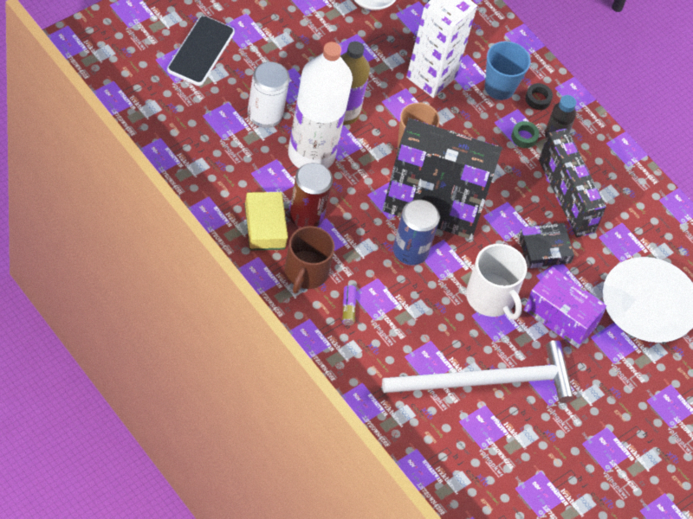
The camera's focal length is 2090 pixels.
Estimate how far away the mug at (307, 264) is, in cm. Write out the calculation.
True size ≈ 11.0 cm
Endpoints: (303, 288), (315, 227)
Size in the image = √((315 − 303)² + (288 − 227)²) = 62 px
Distance from the camera = focal length × true size ÷ size in the image = 2090 × 11.0 ÷ 62 = 370.8 cm
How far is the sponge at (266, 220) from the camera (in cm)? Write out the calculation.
True size ≈ 10.5 cm
Endpoints: (263, 192), (269, 249)
Size in the image = √((269 − 263)² + (249 − 192)²) = 57 px
Distance from the camera = focal length × true size ÷ size in the image = 2090 × 10.5 ÷ 57 = 385.0 cm
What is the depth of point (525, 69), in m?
3.919
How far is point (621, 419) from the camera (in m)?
3.630
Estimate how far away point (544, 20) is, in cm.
516.8
